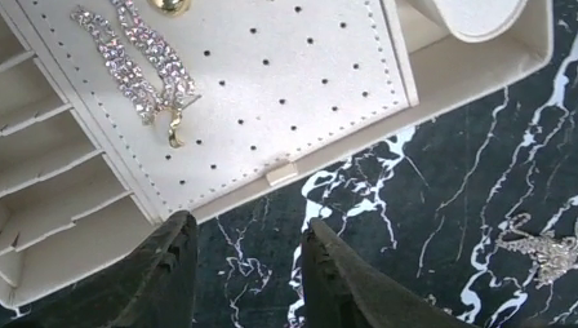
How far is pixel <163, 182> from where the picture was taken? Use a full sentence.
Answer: The image puts pixel <163, 182> at a depth of 7.8 inches.
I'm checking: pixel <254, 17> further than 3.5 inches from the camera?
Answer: yes
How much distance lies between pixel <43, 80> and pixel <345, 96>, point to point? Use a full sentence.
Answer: The vector from pixel <43, 80> to pixel <345, 96> has a length of 4.1 inches.
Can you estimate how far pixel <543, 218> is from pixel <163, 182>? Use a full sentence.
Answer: In the real scene, pixel <163, 182> and pixel <543, 218> are separated by 11.8 inches, point to point.
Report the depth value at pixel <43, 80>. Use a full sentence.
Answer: The camera's distance to pixel <43, 80> comes out to 7.1 inches.
